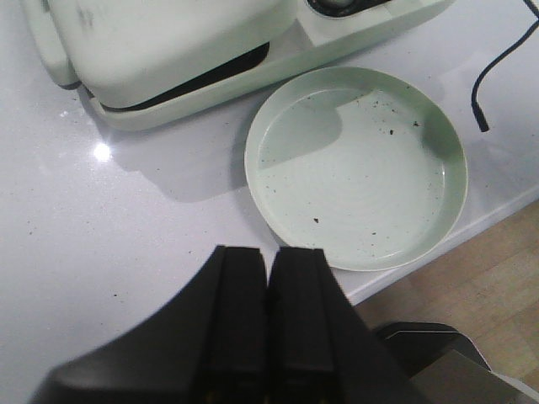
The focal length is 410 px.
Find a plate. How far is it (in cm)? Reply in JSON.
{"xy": [356, 170], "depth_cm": 36.7}
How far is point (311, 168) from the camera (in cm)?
36.5
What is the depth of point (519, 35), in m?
0.432
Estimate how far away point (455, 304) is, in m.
1.082
